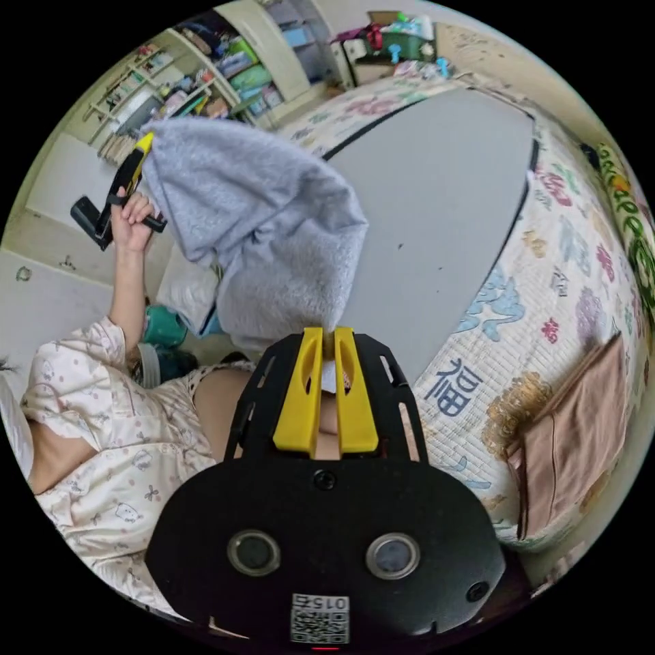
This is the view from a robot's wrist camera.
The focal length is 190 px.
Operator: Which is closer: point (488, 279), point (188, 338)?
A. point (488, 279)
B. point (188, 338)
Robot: A.
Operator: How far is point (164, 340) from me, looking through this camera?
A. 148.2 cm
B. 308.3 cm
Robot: A.
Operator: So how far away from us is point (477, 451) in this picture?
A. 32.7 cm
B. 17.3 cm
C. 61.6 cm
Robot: A.
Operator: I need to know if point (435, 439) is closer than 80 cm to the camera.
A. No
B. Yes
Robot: B.
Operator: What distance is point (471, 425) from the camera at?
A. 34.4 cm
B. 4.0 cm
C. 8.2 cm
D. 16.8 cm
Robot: A.
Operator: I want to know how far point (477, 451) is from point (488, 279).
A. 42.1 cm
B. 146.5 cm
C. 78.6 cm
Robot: A.
